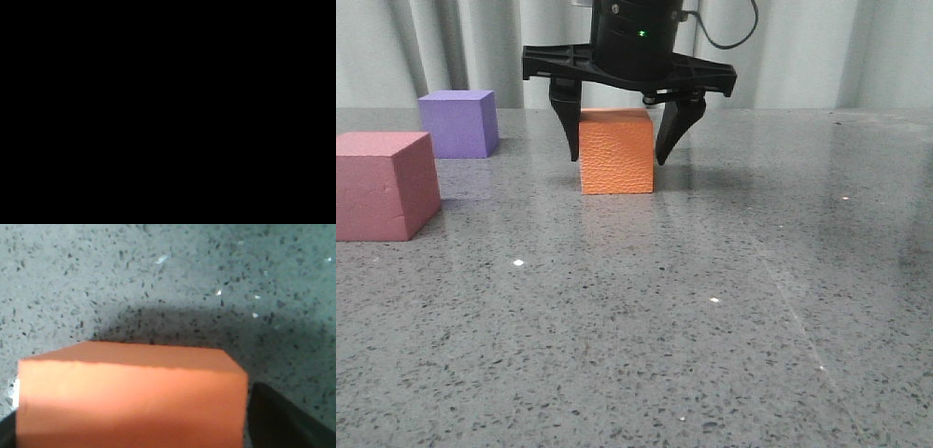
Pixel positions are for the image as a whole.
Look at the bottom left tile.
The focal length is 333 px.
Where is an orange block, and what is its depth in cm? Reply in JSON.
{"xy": [129, 417], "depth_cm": 8.5}
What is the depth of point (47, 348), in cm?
14.9
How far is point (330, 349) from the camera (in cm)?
13.8
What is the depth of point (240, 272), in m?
0.14
